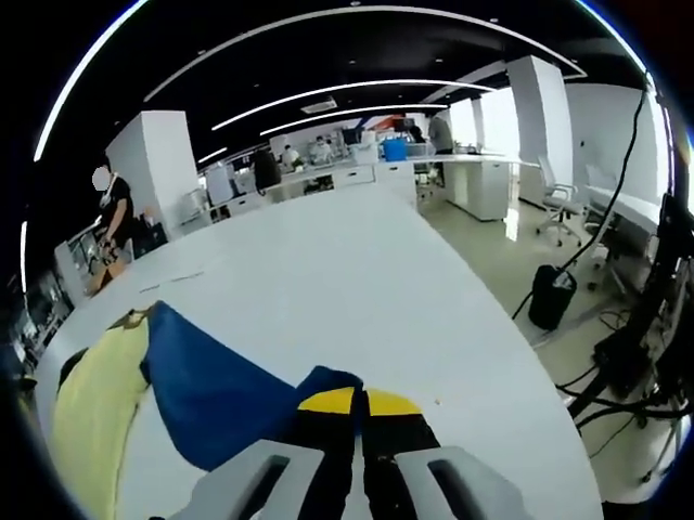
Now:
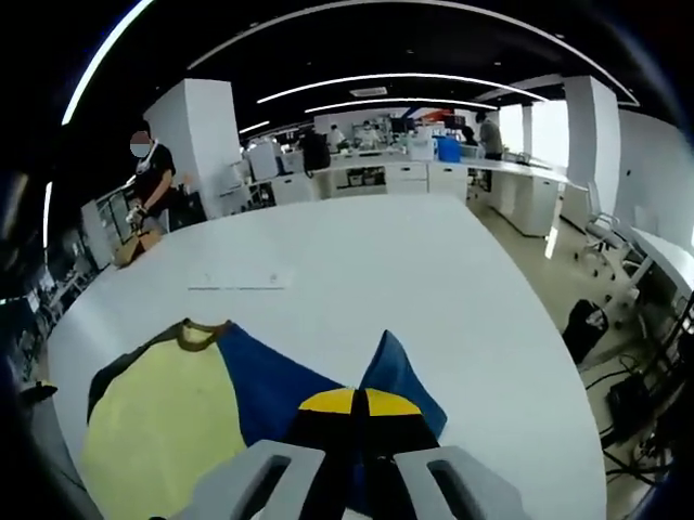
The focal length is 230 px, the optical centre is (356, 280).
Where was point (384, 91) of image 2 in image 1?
[334, 105]
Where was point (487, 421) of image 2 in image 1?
[334, 346]
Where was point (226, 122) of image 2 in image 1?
[182, 152]
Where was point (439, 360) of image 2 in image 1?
[301, 296]
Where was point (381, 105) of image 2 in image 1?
[333, 119]
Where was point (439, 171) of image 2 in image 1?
[385, 171]
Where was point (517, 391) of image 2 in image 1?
[384, 315]
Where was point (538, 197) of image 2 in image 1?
[489, 181]
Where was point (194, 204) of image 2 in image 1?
[158, 235]
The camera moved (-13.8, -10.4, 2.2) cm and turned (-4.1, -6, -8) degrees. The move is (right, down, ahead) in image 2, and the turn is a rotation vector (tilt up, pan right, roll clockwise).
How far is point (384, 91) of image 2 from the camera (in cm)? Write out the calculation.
Match in image 1: (334, 105)
Lens distortion: too large to triangulate
Estimated depth ≈ 436.2 cm
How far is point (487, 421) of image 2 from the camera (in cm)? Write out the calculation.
Match in image 1: (334, 346)
Lens distortion: too large to triangulate
Estimated depth ≈ 17.3 cm
